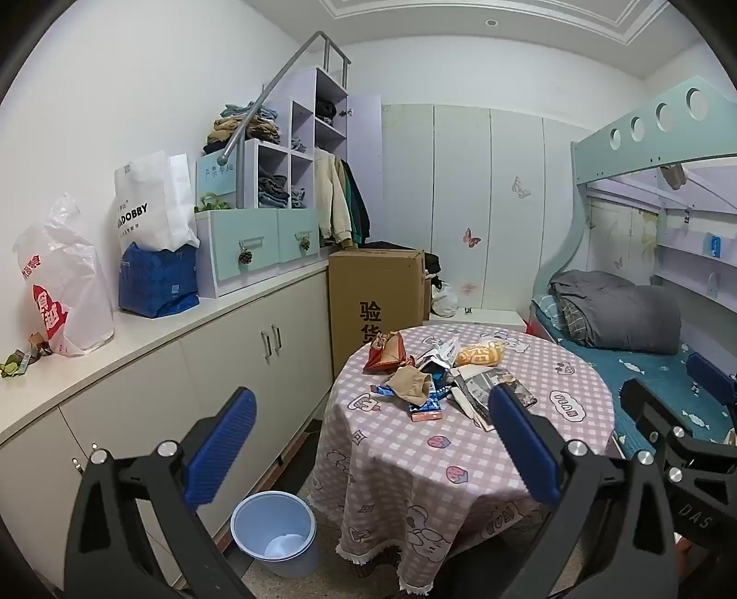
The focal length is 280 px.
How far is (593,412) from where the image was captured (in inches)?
14.15

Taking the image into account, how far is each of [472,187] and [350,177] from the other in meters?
0.81

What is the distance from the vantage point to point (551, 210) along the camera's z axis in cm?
157.2

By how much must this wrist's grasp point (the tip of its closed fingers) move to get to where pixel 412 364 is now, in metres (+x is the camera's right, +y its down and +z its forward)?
(0.081, 0.072, 0.398)

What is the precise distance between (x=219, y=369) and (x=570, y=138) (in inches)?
94.14

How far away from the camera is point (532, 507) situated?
0.26m

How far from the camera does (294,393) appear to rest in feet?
3.92

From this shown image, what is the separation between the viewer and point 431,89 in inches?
60.47

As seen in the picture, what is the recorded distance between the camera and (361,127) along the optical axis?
1687 mm

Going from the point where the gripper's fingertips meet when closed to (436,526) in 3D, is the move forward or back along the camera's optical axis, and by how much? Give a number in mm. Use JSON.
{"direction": "forward", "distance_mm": 156}

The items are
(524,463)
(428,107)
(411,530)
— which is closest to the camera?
(524,463)

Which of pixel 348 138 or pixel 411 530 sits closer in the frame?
pixel 411 530

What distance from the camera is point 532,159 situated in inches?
59.21

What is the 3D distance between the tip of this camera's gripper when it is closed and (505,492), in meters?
0.28

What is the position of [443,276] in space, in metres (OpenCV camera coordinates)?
(0.517, -0.223, 1.930)

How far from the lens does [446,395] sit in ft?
1.51

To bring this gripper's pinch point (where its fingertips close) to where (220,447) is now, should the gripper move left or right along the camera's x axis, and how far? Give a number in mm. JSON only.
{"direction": "left", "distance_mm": 50}

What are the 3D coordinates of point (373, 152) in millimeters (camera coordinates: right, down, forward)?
(25, -1060, 1735)

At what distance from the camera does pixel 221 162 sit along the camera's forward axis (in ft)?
2.67

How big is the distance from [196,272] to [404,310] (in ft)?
3.02

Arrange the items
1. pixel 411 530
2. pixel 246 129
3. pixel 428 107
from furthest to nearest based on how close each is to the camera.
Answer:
pixel 428 107
pixel 246 129
pixel 411 530

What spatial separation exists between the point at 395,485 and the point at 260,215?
101.5cm

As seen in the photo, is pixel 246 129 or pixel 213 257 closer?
pixel 213 257

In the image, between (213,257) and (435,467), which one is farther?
(213,257)

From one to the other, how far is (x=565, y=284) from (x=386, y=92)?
5.934 feet

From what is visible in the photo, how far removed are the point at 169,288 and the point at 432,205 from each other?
163.9 cm

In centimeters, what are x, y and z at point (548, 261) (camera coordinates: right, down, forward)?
(124.5, -32.9, 168.1)
